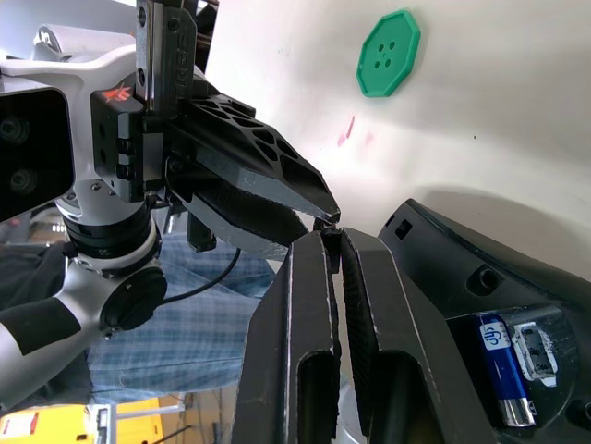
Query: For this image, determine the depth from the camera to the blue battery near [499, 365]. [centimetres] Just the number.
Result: 11.0
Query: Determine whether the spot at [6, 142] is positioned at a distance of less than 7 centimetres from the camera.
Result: No.
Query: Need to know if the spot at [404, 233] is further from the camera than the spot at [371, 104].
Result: No.
